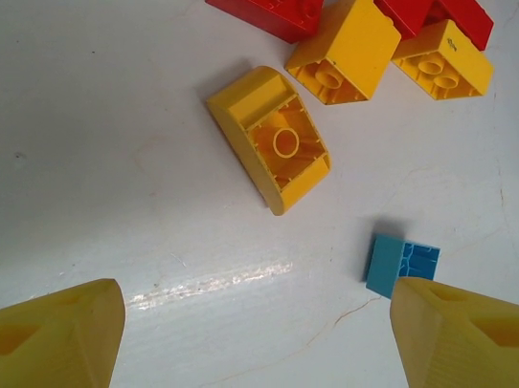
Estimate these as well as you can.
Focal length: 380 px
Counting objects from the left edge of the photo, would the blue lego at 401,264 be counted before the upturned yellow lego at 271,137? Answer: no
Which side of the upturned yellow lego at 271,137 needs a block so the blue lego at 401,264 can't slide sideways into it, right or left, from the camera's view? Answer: right
